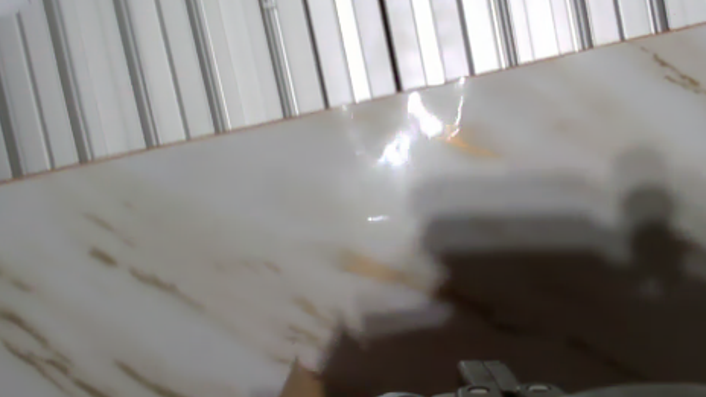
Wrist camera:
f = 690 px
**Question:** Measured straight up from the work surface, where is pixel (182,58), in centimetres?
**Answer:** 0.0

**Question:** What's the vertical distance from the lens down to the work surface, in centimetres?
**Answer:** 42.7

